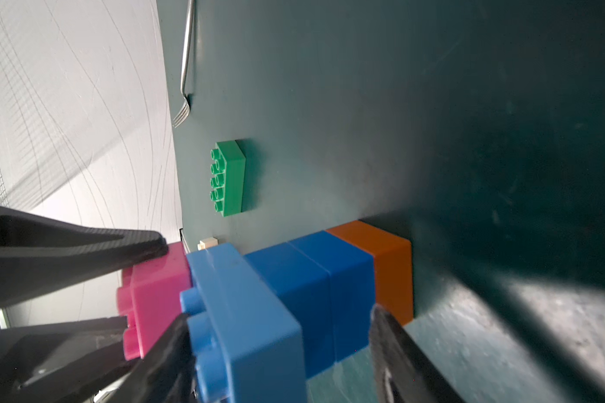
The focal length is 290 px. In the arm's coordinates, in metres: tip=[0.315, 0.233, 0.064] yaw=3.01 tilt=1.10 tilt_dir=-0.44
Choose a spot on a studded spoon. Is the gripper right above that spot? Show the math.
Studded spoon: at (188, 30)
Spot straight below the gripper: (399, 282)
Offset right in the image ≈ -0.341 m
Offset up in the image ≈ 0.157 m
Image right, in the arm's axes = (cos(yaw), sin(yaw)) = (cos(3.01), sin(3.01)) = (-0.991, 0.131)
Image up, in the arm's axes = (-sin(yaw), cos(yaw)) = (-0.131, -0.991)
Move = offset right × image right + offset up × image up = -0.341 × (-0.991, 0.131) + 0.157 × (-0.131, -0.991) = (0.317, -0.200) m
New position = tip + move = (0.315, 0.233) + (0.317, -0.200) = (0.632, 0.033) m
Length of the move = √(0.317² + (-0.200)²) = 0.375 m
Lined up (within 0.02 m)? 0.375 ≥ 0.02, so no
